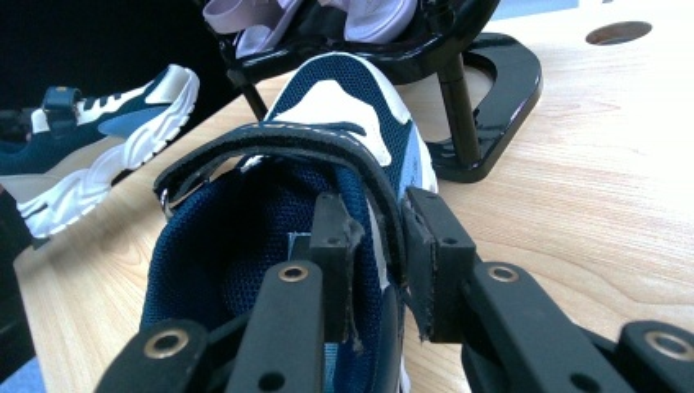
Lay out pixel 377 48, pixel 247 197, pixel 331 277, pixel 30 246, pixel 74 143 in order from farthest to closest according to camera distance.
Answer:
pixel 30 246 → pixel 74 143 → pixel 377 48 → pixel 247 197 → pixel 331 277

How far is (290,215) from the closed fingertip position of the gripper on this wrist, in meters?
0.037

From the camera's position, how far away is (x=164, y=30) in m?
1.025

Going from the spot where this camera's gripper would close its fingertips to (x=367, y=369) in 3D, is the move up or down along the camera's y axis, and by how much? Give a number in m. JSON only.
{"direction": "down", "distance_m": 0.039}

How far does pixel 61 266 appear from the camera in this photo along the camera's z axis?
0.396m

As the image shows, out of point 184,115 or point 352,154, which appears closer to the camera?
point 352,154

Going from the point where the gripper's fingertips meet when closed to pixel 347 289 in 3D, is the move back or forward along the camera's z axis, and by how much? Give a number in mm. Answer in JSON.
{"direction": "back", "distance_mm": 35}

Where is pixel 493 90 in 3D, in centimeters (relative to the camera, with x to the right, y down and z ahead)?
(13.1, -9.3, 31.5)

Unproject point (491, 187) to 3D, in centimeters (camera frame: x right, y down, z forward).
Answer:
(10.0, -0.6, 24.3)

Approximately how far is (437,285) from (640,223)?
172 millimetres

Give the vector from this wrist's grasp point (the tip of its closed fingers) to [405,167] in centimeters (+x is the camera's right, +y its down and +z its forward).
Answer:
(1.5, -1.8, 3.0)

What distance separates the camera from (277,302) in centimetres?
6.2

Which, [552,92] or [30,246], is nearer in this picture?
[552,92]

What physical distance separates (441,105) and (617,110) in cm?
14.4

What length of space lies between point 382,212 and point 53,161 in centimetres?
36.5

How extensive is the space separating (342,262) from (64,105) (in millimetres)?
363

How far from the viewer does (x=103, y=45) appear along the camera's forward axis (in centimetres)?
91.3

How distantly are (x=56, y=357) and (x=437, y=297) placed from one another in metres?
0.335

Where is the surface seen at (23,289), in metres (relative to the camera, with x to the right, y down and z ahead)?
(-0.355, 0.103, 0.389)

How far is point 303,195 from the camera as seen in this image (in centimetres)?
13.4

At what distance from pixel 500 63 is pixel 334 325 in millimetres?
350

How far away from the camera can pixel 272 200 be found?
13.6 centimetres

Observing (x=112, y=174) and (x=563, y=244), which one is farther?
(x=112, y=174)

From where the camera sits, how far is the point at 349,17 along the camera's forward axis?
24.7 centimetres

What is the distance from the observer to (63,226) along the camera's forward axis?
0.342 meters

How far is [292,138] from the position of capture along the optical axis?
0.094m

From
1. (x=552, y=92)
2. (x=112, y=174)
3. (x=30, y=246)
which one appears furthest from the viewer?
(x=30, y=246)
